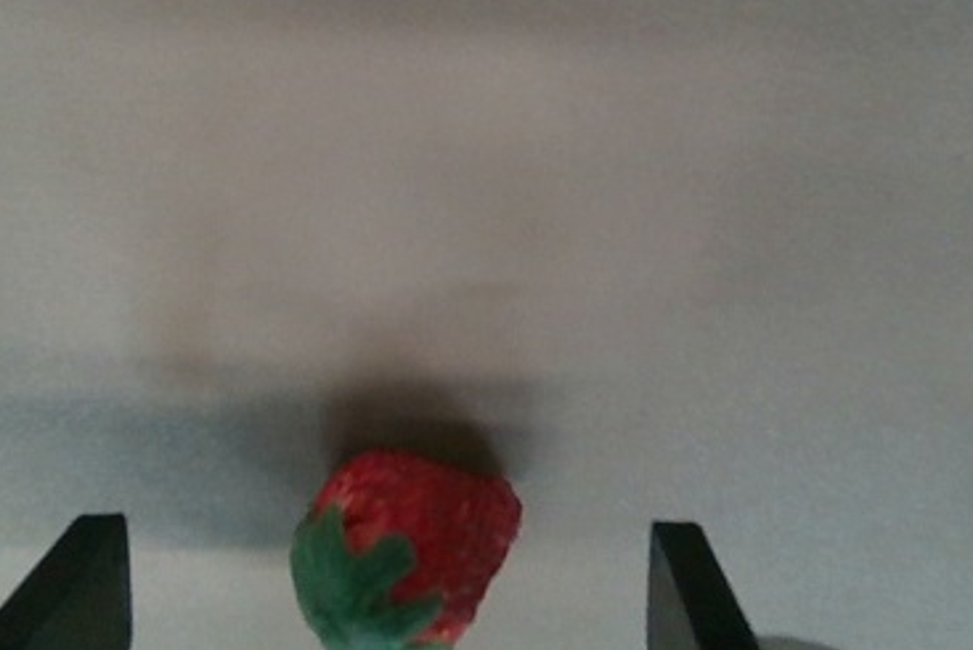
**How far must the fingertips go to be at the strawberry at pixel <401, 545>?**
~13 mm

